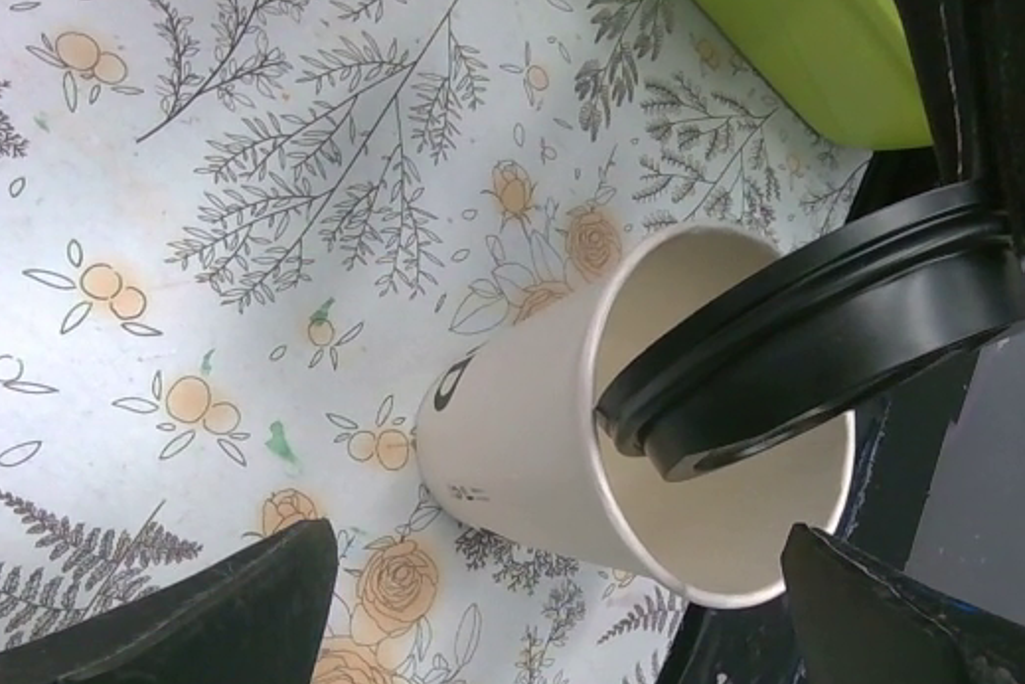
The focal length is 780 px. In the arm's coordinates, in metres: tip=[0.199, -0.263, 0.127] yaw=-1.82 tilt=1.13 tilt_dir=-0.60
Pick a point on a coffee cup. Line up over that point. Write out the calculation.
Coffee cup: at (514, 455)
Going straight down, the gripper lands at: (352, 544)
Error right in the picture ≈ 0.009 m
Error up in the picture ≈ 0.020 m
Picture right, in the arm's axes = (cos(yaw), sin(yaw)) = (cos(-1.82), sin(-1.82)) = (-0.247, -0.969)
Picture up, in the arm's axes = (-sin(yaw), cos(yaw)) = (0.969, -0.247)
Move = error right * picture right + error up * picture up = 0.009 * (-0.247, -0.969) + 0.020 * (0.969, -0.247) = (0.017, -0.014) m
Goal = tip + move = (0.199, -0.263) + (0.017, -0.014) = (0.216, -0.277) m
Distance to move = sqrt(0.017^2 + (-0.014)^2) = 0.022 m
Lined up already (within 0.02 m)? 0.022 >= 0.02, so no
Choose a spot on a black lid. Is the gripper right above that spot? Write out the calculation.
Black lid: at (919, 281)
Going straight down, the gripper lands at: (352, 544)
Error right in the picture ≈ 0.027 m
Error up in the picture ≈ 0.040 m
Picture right, in the arm's axes = (cos(yaw), sin(yaw)) = (cos(-1.82), sin(-1.82)) = (-0.247, -0.969)
Picture up, in the arm's axes = (-sin(yaw), cos(yaw)) = (0.969, -0.247)
Move = error right * picture right + error up * picture up = 0.027 * (-0.247, -0.969) + 0.040 * (0.969, -0.247) = (0.032, -0.036) m
Goal = tip + move = (0.199, -0.263) + (0.032, -0.036) = (0.231, -0.299) m
Distance to move = sqrt(0.032^2 + (-0.036)^2) = 0.048 m
Lined up (within 0.02 m)? 0.048 >= 0.02, so no
